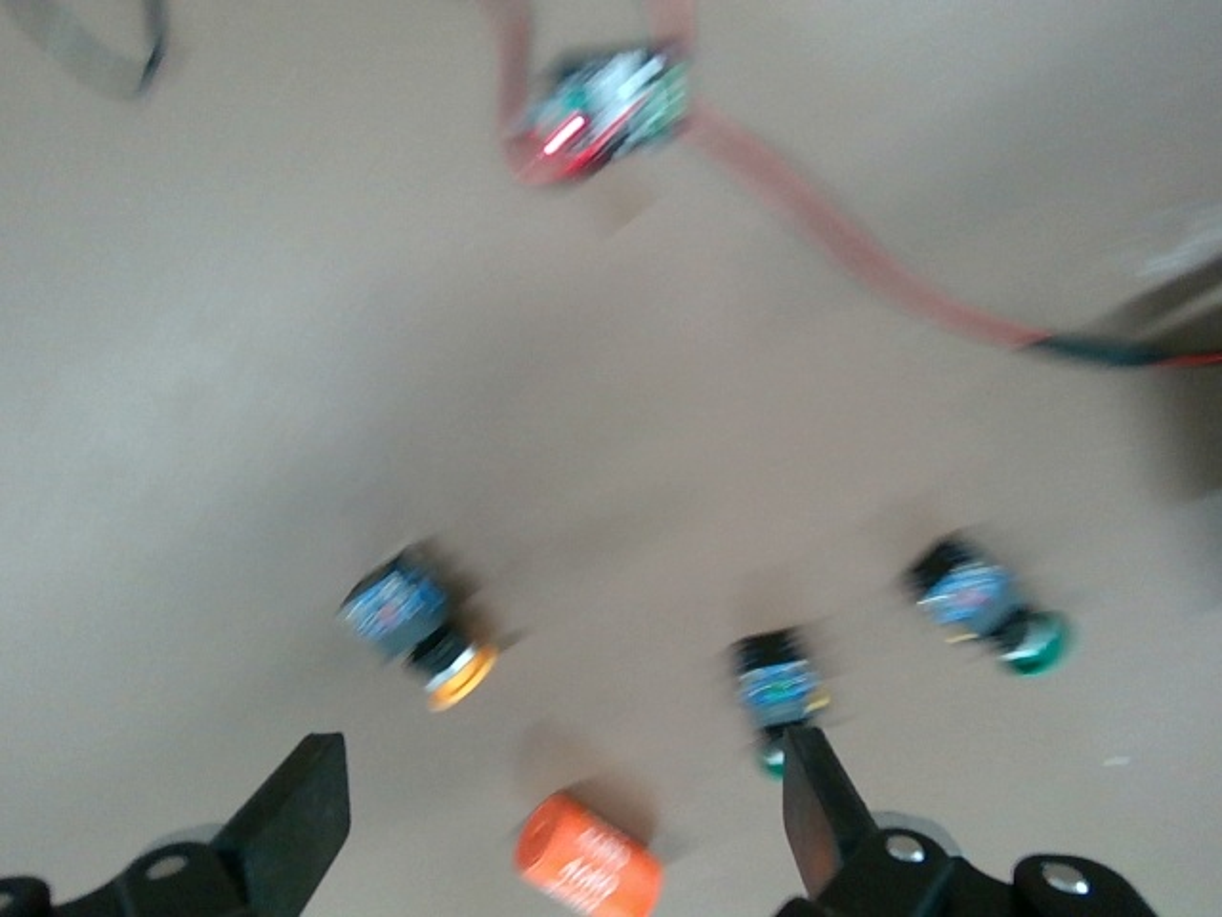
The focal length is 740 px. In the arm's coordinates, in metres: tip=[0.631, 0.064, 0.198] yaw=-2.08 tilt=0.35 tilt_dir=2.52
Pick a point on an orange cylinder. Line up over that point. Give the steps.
Orange cylinder: pixel (575, 858)
Going straight down, the gripper lands at: (611, 412)
Gap right in the image ≈ -0.024 m
Gap up in the image ≈ -0.260 m
Image right, in the arm's axes = (cos(yaw), sin(yaw)) = (cos(-2.08), sin(-2.08)) = (-0.487, -0.873)
Image up, in the arm's axes = (-sin(yaw), cos(yaw)) = (0.873, -0.487)
Move = gap right · image right + gap up · image up = -0.024 · (-0.487, -0.873) + (-0.260) · (0.873, -0.487) = (-0.215, 0.148) m
Goal = tip + move = (0.631, 0.064) + (-0.215, 0.148) = (0.416, 0.212) m
Distance to move = √((-0.215)² + 0.148²) = 0.261 m
Lined up already (within 0.02 m)? 0.261 ≥ 0.02, so no
